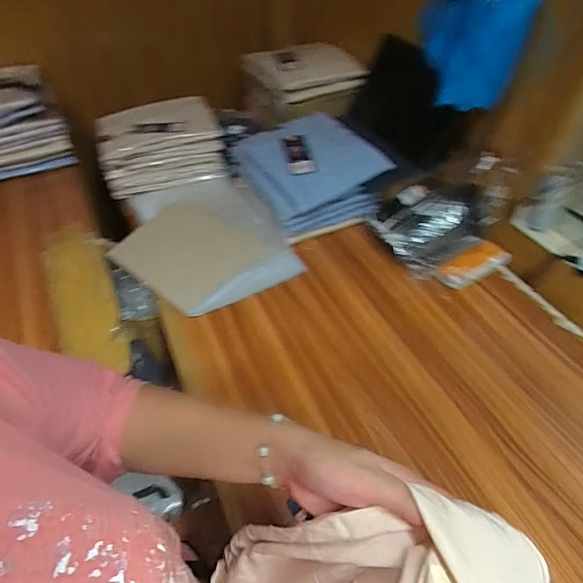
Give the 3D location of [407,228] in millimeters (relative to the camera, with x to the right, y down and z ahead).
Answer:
(207, -112, 690)

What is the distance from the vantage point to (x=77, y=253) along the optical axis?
76.8 centimetres

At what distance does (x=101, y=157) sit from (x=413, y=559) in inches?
34.96

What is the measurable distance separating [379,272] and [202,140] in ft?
1.665

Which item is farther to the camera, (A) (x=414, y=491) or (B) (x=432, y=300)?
(B) (x=432, y=300)

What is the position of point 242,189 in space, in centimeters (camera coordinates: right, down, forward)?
(-11.0, -23.0, 86.9)

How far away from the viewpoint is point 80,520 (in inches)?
7.93

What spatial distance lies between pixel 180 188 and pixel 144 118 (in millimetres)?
177

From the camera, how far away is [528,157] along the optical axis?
25.27 inches

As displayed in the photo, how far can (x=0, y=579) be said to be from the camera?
6.43 inches

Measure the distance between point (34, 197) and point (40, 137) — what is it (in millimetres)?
145

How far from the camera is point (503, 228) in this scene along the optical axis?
708 millimetres

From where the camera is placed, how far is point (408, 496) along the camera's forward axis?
0.234m

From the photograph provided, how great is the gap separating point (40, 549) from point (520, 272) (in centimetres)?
79.5

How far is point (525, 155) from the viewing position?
2.110 feet

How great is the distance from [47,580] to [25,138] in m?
1.028

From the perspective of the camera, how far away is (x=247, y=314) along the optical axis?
25.89 inches

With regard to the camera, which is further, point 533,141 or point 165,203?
point 165,203

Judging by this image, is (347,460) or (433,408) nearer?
(347,460)

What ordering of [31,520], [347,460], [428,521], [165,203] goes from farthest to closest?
[165,203], [347,460], [428,521], [31,520]

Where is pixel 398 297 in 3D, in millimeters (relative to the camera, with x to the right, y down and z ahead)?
(188, 11, 680)

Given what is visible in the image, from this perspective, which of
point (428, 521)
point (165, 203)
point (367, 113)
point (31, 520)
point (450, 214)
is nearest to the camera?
point (31, 520)

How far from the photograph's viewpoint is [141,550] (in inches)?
8.65
